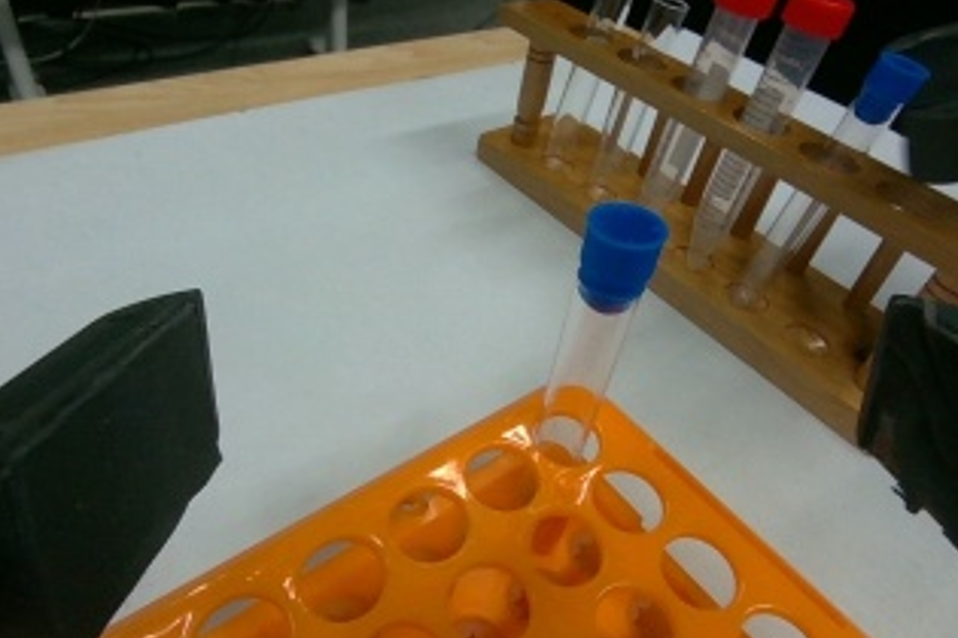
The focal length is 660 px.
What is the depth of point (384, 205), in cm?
32.7
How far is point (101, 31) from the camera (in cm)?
178.7
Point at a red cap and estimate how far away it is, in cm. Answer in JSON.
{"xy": [816, 10], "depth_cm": 22.2}
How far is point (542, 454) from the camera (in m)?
0.170
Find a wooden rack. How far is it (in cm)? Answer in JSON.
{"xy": [804, 338], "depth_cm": 26.9}
